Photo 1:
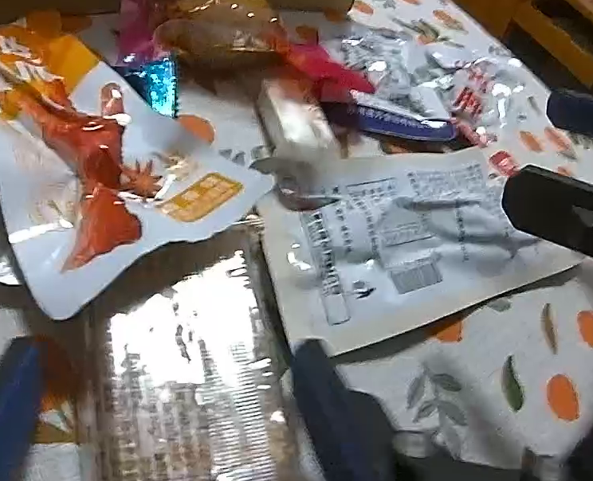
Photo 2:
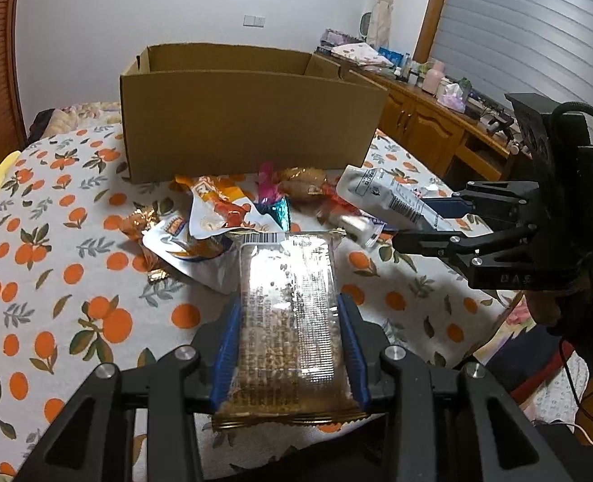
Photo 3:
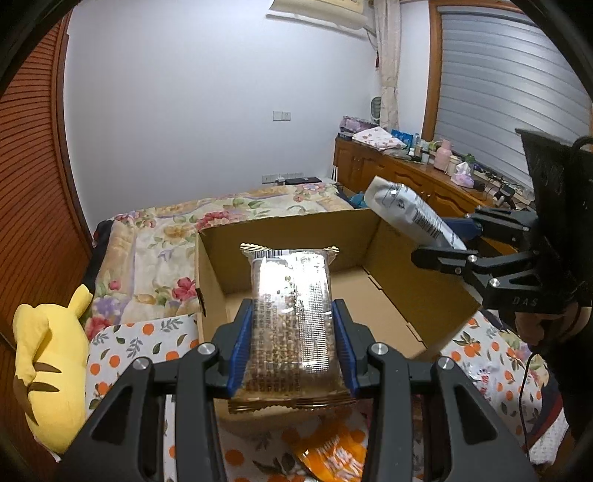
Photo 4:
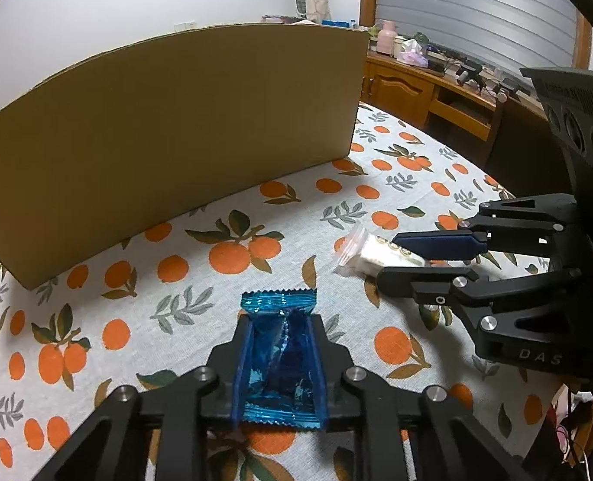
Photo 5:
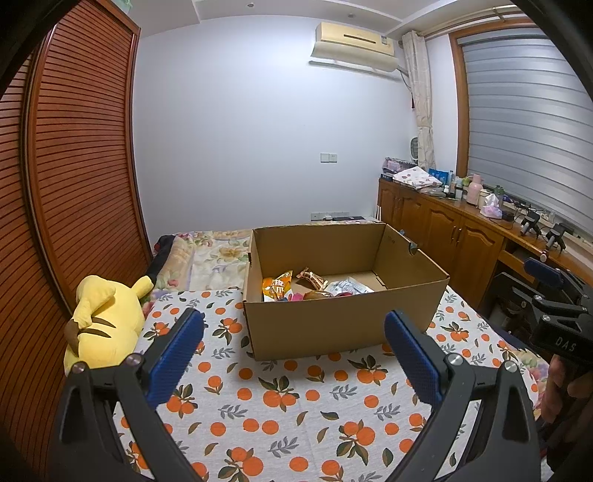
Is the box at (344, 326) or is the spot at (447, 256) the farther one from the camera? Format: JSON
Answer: {"estimate": "spot at (447, 256)"}
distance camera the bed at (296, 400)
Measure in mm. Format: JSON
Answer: {"estimate_mm": 248}
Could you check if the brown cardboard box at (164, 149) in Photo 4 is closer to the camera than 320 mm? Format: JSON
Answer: {"estimate": true}
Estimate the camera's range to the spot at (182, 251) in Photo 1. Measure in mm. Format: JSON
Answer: {"estimate_mm": 125}
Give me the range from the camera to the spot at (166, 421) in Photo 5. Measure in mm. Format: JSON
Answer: {"estimate_mm": 195}
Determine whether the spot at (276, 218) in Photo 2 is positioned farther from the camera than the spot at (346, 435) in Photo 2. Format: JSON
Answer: {"estimate": true}
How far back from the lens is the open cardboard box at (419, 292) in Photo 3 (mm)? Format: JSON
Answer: {"estimate_mm": 300}
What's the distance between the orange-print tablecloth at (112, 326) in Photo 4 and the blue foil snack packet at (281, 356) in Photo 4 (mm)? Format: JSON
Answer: {"estimate_mm": 96}
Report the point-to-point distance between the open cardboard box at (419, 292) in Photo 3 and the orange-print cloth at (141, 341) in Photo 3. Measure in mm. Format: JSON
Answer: {"estimate_mm": 417}
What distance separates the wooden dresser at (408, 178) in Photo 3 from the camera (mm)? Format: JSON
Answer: {"estimate_mm": 1409}
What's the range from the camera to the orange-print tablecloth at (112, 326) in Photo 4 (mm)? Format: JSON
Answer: {"estimate_mm": 115}
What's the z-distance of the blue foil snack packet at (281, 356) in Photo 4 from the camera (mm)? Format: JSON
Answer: {"estimate_mm": 102}
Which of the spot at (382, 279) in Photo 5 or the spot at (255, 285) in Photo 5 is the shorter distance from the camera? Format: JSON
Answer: {"estimate": "spot at (255, 285) in Photo 5"}
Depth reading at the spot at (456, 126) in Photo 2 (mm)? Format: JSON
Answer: {"estimate_mm": 1135}
